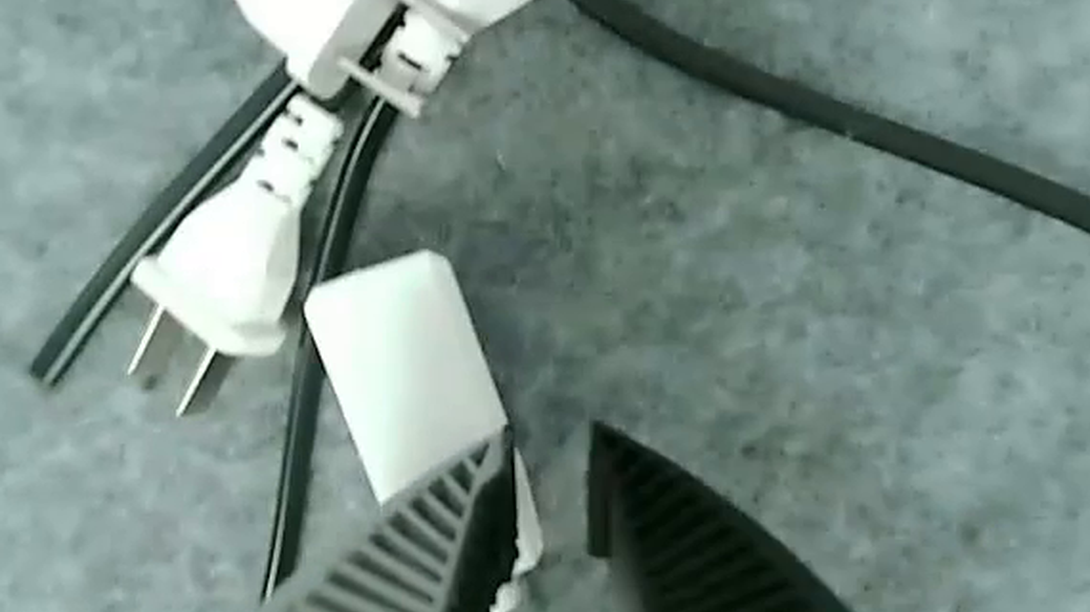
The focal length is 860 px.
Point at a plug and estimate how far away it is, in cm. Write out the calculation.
Pixel: (218, 284)
Endpoints: (196, 211), (288, 297)
Size in the image = √((288 - 196)² + (297 - 211)²) = 126 px
Real size ≈ 1.9 cm
Depth = focal length · real size / size in the image = 860 · 1.9 / 126 = 13.0 cm
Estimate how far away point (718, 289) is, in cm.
15.0
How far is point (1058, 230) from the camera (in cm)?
15.2
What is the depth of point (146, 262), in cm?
13.4
